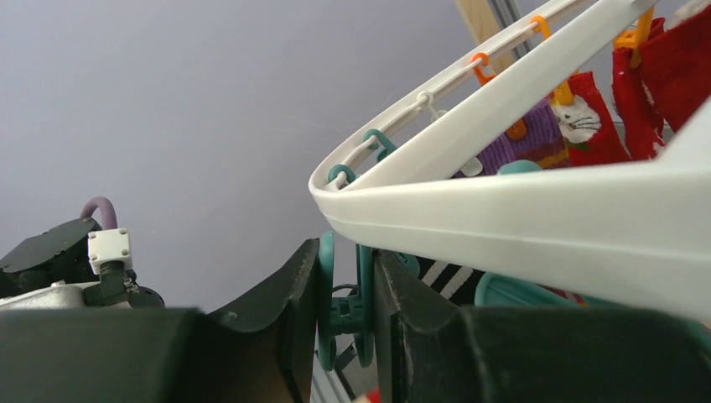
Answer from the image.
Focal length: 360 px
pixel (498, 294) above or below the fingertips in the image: Below.
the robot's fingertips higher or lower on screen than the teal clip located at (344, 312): Higher.
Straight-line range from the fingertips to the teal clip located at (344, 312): 3 centimeters.
